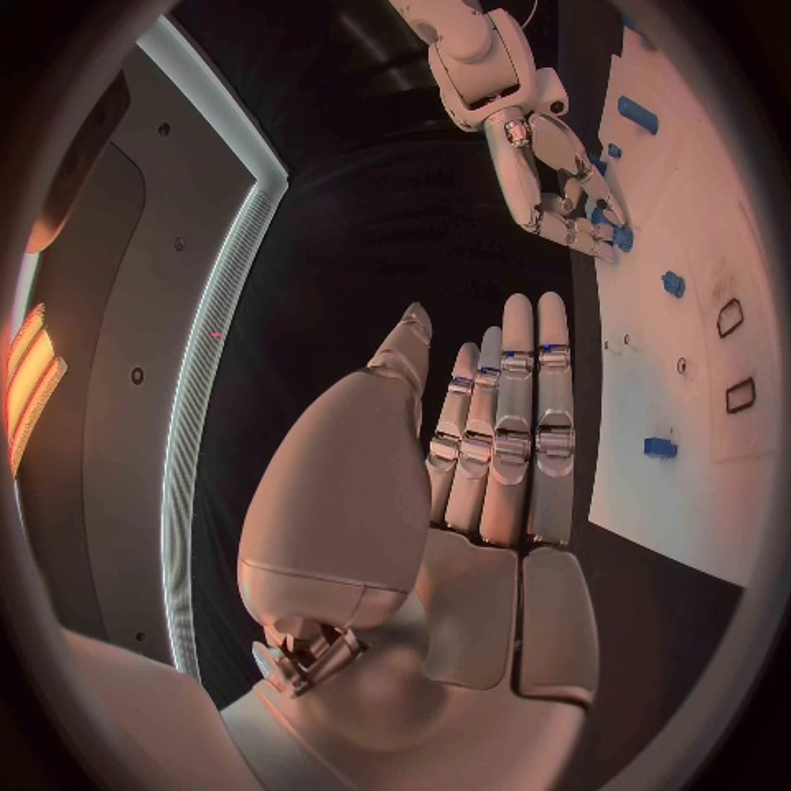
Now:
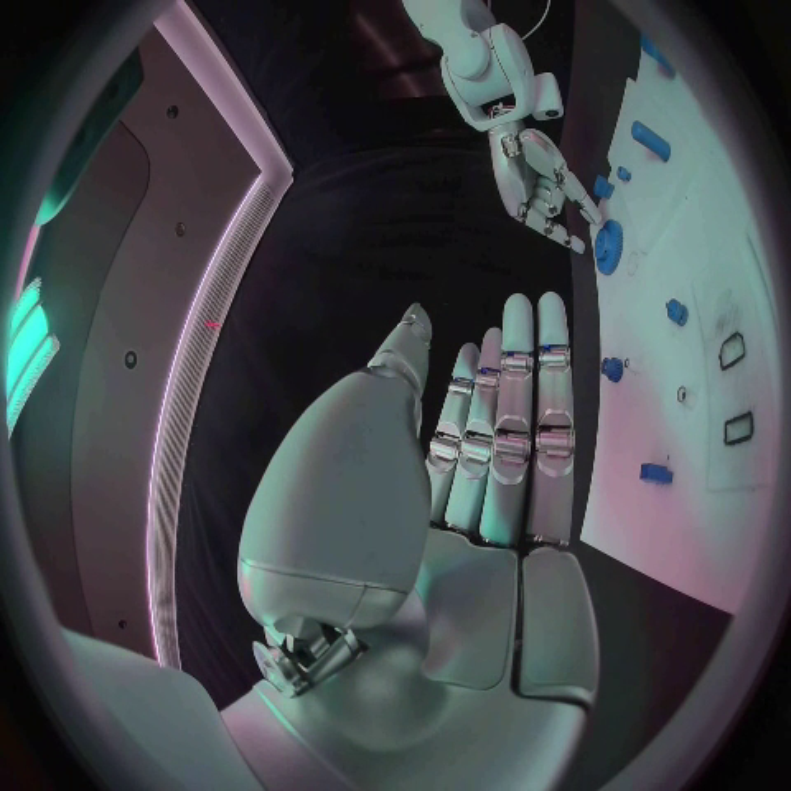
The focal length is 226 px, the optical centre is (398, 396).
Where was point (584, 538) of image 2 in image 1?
[591, 519]
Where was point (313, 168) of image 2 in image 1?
[309, 172]
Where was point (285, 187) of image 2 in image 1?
[281, 192]
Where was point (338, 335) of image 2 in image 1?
[340, 335]
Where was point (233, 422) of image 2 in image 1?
[240, 429]
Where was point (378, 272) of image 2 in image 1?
[377, 270]
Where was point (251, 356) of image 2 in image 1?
[255, 362]
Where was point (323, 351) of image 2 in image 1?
[327, 352]
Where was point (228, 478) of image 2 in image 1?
[238, 484]
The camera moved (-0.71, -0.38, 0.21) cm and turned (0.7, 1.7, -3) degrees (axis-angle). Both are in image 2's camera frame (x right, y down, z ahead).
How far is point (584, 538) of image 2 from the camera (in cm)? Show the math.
In image 1: (591, 519)
Lens distortion: too large to triangulate
Estimated depth ≈ 18.0 cm
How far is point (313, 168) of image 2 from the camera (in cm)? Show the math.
In image 1: (309, 172)
Lens distortion: too large to triangulate
Estimated depth ≈ 114.7 cm
